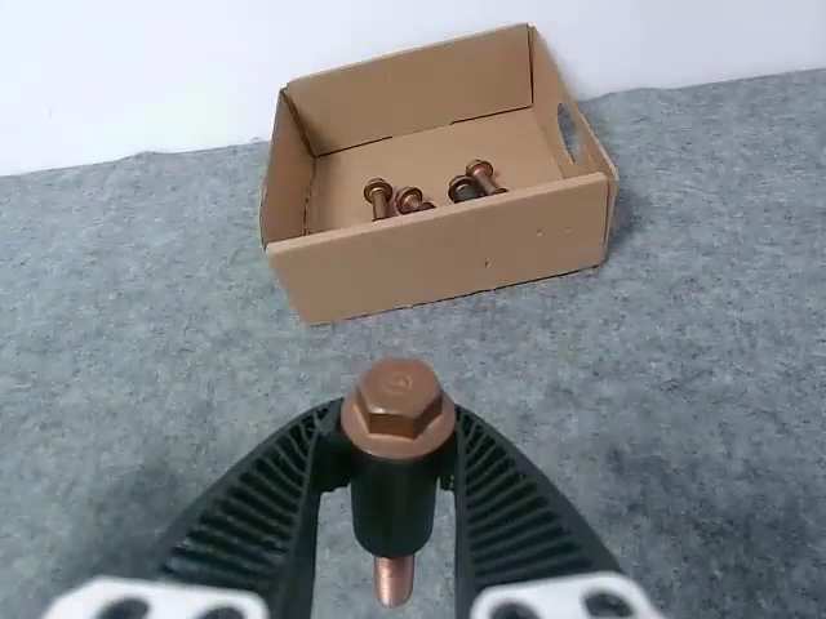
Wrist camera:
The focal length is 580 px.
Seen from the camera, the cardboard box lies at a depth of 46.1 centimetres.
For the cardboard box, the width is 20.0 centimetres.
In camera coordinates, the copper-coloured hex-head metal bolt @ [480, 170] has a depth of 40.6 centimetres.
